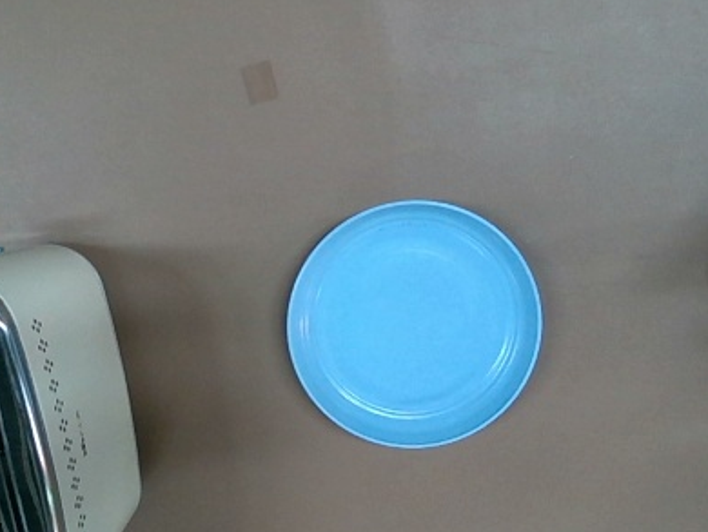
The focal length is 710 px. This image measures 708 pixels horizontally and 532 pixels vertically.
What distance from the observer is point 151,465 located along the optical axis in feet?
1.929

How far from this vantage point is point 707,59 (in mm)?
564

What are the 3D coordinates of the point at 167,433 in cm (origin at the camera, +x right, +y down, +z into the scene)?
(-15.9, 14.3, 58.5)

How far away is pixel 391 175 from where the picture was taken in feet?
1.854

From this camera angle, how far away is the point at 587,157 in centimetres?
57.0

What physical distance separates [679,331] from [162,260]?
0.426 meters

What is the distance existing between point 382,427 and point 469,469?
88 mm

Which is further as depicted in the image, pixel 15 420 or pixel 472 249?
pixel 472 249

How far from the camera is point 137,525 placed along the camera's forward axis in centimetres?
59.5

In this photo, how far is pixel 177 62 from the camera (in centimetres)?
54.8

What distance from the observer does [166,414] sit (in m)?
0.583

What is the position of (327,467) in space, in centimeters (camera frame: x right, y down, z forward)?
(-2.3, 17.2, 59.4)

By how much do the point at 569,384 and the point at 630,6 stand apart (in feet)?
0.978

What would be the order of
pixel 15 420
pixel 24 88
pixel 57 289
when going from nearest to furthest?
pixel 15 420, pixel 57 289, pixel 24 88

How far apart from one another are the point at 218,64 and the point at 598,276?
346mm

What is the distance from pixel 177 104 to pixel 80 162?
91 millimetres

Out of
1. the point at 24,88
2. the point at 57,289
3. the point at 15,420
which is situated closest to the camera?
the point at 15,420

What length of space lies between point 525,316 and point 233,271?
0.777 ft

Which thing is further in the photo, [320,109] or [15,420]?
[320,109]

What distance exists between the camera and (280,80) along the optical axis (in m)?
0.552

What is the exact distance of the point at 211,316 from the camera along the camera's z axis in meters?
0.574

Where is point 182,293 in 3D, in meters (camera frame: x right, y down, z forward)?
(-0.142, 0.023, 0.570)

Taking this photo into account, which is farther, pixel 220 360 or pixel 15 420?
pixel 220 360
